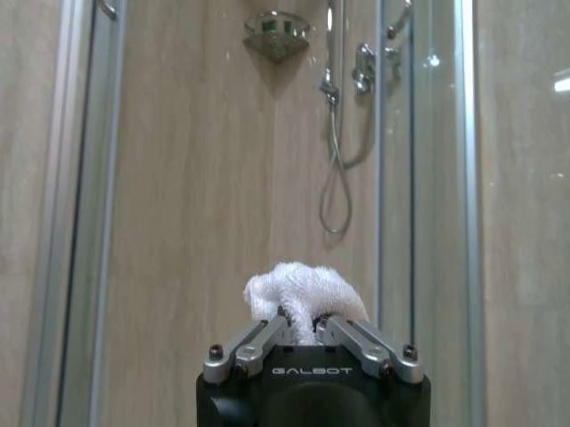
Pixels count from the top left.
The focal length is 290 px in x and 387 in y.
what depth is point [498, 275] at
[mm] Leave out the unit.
795
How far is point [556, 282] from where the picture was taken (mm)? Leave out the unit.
720
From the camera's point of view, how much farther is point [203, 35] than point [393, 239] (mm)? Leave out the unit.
239
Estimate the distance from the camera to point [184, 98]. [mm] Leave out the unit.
1177
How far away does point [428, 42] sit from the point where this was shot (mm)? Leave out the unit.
1005
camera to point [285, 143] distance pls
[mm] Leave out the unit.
1423
